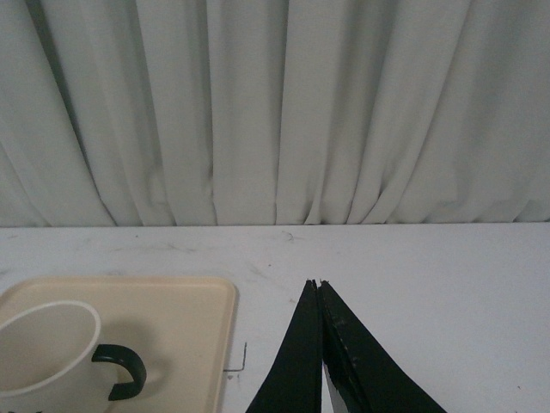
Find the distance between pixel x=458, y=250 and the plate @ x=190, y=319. 16.7 in.
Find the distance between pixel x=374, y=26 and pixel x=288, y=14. 4.5 in.
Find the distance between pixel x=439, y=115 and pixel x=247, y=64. 10.9 in.
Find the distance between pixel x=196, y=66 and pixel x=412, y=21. 10.5 in.
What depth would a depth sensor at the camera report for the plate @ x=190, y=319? 16.7 in.
